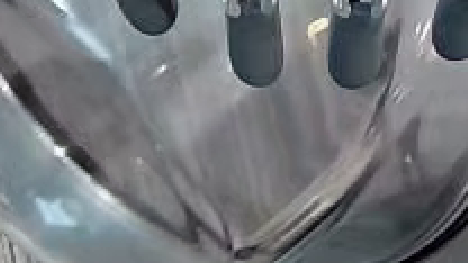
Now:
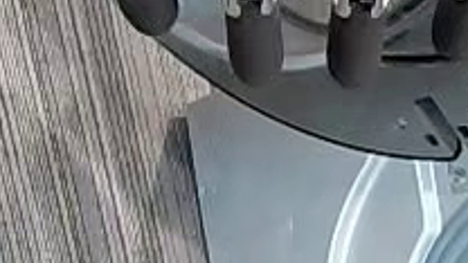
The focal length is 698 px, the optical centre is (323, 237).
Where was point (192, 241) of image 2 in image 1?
out of view
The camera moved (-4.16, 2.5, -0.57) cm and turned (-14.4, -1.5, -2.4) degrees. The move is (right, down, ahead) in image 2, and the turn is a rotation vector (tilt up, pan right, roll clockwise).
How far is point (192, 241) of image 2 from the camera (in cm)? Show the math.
Match in image 1: out of view, so can't triangulate
Estimated depth ≈ 68.2 cm
